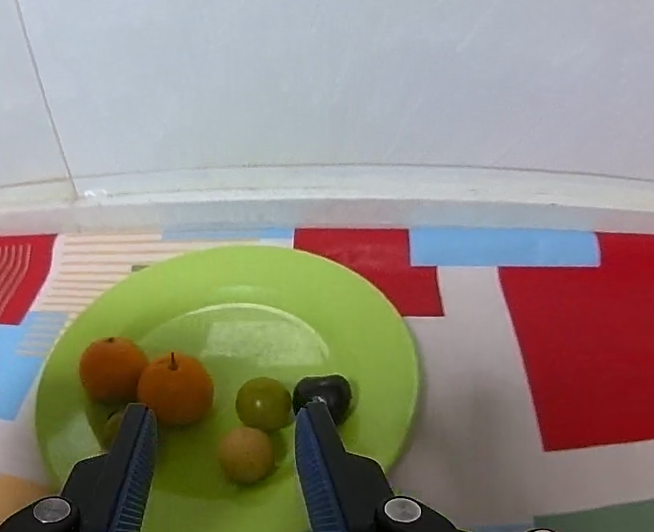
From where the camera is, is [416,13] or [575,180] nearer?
[416,13]

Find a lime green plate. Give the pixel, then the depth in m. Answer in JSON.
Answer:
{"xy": [218, 286], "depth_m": 0.328}

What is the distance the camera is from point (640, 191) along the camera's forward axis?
350 millimetres

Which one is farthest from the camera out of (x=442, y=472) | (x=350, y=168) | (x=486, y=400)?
(x=350, y=168)

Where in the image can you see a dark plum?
[320,392]

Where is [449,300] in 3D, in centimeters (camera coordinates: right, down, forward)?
(8.5, 2.3, 33.2)

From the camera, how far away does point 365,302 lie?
1.000ft

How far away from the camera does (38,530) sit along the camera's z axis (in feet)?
0.195

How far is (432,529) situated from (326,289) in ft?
0.829

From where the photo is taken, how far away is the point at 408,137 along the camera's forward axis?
1.127ft

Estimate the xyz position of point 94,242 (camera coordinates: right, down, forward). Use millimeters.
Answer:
(-187, -20, 367)

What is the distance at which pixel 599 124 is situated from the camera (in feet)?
1.063

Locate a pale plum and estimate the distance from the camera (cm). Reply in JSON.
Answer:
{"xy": [246, 453], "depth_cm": 21.6}

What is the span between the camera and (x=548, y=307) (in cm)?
32.0

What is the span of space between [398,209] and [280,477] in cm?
21.1

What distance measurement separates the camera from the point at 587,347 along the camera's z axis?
0.291 m

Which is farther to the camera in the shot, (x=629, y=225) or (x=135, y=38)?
(x=629, y=225)

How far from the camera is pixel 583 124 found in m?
0.325

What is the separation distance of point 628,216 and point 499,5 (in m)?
0.194

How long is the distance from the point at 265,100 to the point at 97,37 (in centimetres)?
13.0
